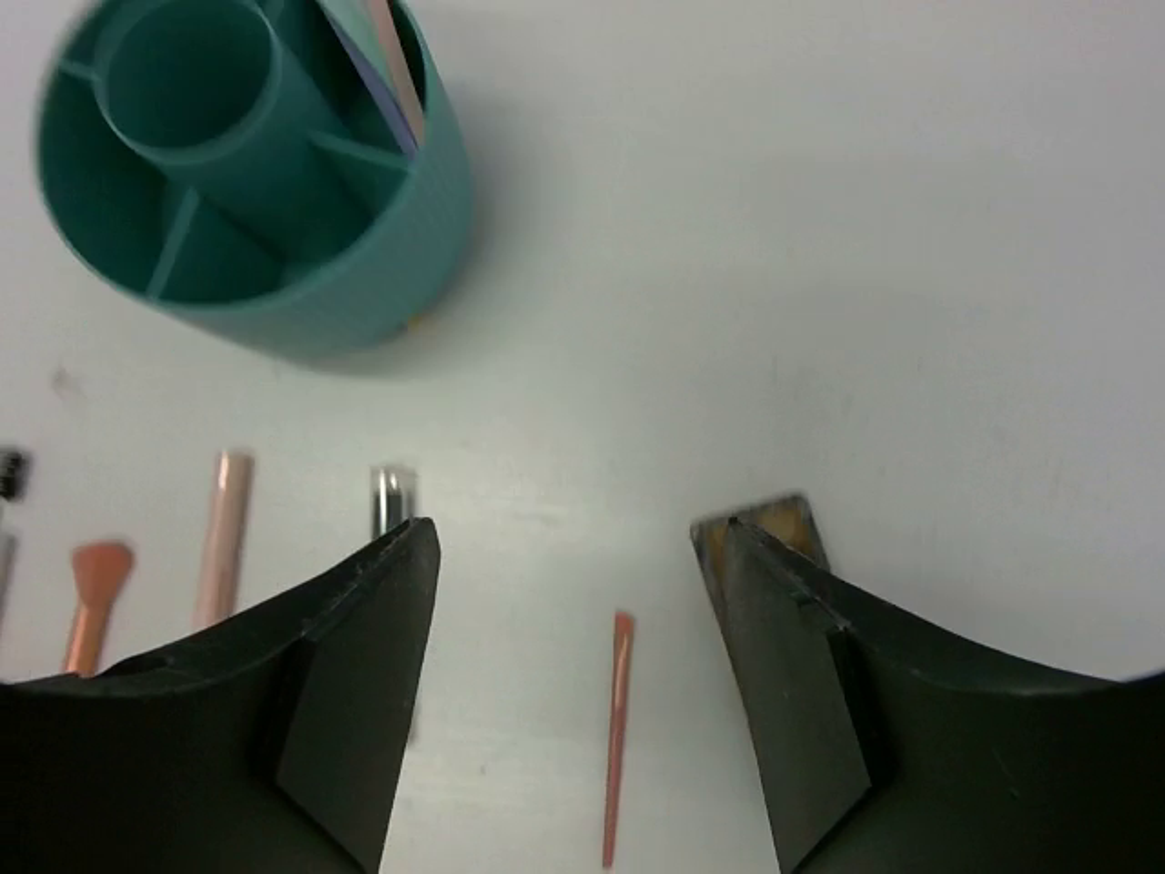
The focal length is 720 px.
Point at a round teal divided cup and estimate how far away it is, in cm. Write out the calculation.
Location: (228, 177)
Edge pixels: (40, 179), (470, 179)
Size in pixels = 470 - 40 = 430 px
Real size ≈ 15.5 cm
Distance = focal length * real size / size in pixels = 720 * 15.5 / 430 = 26.0 cm
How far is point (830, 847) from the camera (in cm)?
8.4
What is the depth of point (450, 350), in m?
0.33
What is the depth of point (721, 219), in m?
0.33
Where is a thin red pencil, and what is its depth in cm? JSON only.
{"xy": [625, 623], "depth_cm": 31.1}
